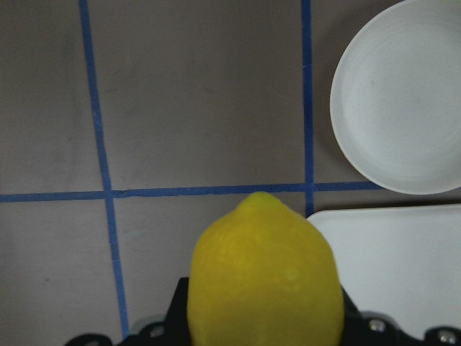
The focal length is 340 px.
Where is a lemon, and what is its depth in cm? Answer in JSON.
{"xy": [264, 286], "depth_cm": 10.1}
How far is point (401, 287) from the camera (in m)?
0.402
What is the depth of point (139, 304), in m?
0.427
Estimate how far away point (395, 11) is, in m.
0.326
